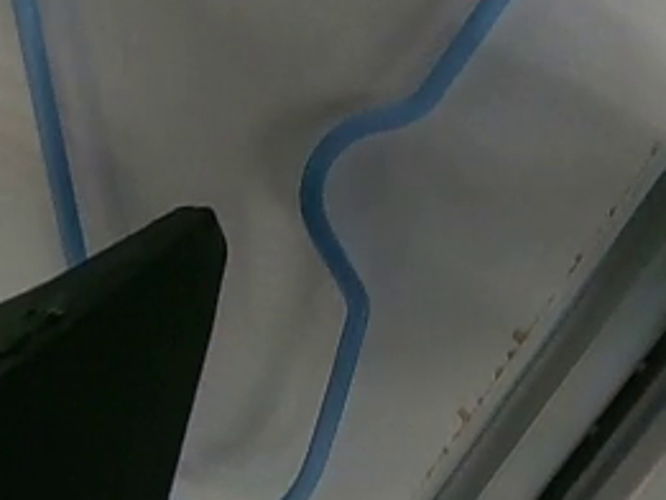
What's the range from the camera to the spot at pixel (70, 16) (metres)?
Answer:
The depth is 0.166 metres.
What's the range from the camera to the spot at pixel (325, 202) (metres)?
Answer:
The depth is 0.171 metres.
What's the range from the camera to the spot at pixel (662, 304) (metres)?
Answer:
The depth is 0.168 metres.
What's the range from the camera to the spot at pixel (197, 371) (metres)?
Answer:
The depth is 0.149 metres.
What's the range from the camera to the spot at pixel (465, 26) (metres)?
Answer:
The depth is 0.153 metres.
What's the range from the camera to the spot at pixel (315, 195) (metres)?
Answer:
The depth is 0.170 metres.
